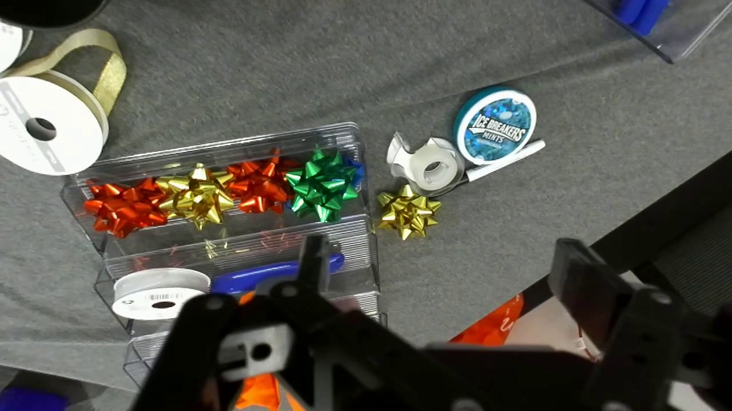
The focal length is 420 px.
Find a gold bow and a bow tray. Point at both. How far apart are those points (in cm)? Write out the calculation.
Gold bow: at (408, 213), depth: about 43.2 cm
Bow tray: at (229, 143), depth: about 37.3 cm
Difference across the image: about 17.6 cm
Depth difference = 43.2 - 37.3 = 5.9 cm
Distance = sqrt(difference across the image^2 + depth difference^2) = sqrt(17.6^2 + 5.9^2) = 18.6 cm
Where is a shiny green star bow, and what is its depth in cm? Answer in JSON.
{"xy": [323, 184], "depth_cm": 37.1}
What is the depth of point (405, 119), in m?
0.394
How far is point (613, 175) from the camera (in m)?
0.499
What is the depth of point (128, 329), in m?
0.474
